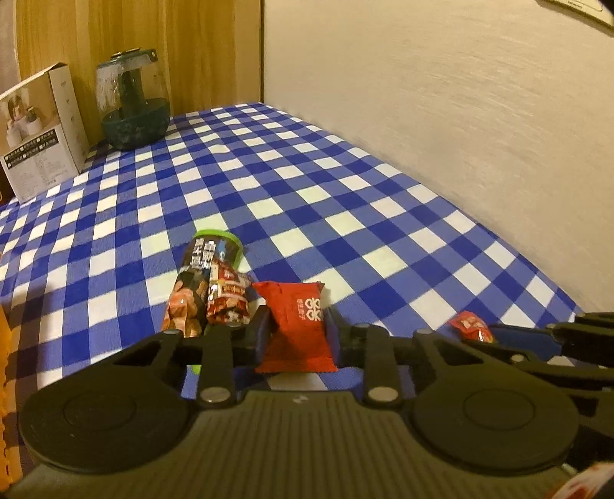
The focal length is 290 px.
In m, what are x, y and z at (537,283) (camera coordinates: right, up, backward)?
(0.225, -0.039, -0.197)

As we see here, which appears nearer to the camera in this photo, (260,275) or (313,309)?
(313,309)

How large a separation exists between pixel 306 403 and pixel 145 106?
0.48 metres

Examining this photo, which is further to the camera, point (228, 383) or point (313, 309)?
point (313, 309)

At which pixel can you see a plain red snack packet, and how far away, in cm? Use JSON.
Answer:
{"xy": [299, 326], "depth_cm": 14.5}

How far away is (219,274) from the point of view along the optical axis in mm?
183

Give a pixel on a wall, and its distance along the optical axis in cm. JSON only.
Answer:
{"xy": [460, 114], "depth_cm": 24.2}

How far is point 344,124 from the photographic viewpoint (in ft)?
1.34

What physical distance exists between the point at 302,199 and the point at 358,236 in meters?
0.07

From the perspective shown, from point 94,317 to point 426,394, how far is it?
8.64 inches

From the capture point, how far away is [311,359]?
0.14 m

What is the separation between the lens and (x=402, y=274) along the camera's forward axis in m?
0.21

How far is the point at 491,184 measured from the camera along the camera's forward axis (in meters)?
0.24

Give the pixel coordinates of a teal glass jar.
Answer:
[132,103]

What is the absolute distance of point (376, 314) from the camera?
18.4cm

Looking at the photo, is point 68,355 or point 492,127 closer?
point 68,355

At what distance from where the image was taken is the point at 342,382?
0.14m

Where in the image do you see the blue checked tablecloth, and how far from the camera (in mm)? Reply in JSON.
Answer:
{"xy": [345, 214], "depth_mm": 271}

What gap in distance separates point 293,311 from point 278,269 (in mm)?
69

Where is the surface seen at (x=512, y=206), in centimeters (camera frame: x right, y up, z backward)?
(21.5, 3.6, -22.6)

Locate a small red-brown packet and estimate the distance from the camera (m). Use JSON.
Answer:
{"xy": [228, 299], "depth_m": 0.169}

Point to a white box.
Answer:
(38, 130)

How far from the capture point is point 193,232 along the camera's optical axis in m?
0.25
